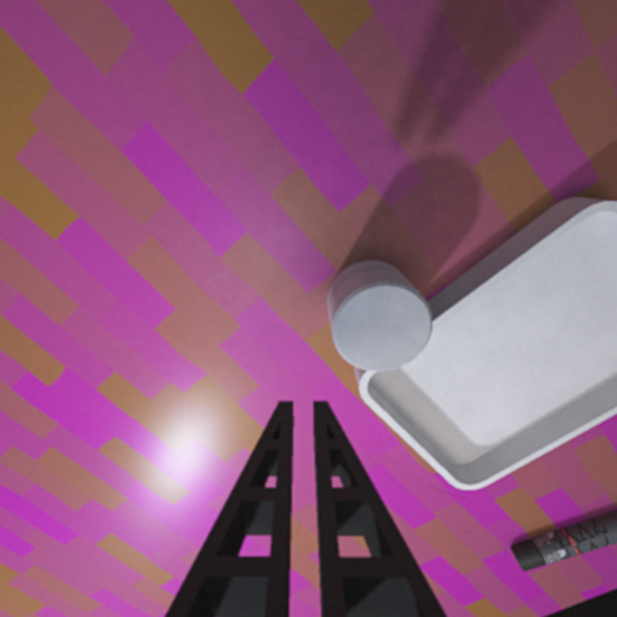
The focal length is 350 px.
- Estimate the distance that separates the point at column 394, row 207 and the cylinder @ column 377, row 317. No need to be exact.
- Roughly 0.05 m.
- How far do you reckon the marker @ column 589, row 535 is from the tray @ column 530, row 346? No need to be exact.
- 0.13 m
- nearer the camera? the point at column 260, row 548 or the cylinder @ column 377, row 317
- The cylinder @ column 377, row 317 is closest.
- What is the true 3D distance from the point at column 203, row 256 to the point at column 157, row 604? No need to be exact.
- Close to 0.27 m.
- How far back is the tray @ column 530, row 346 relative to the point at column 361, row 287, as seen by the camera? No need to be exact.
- Something like 0.04 m.
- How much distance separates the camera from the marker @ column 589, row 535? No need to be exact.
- The camera is 0.21 m from the marker @ column 589, row 535.
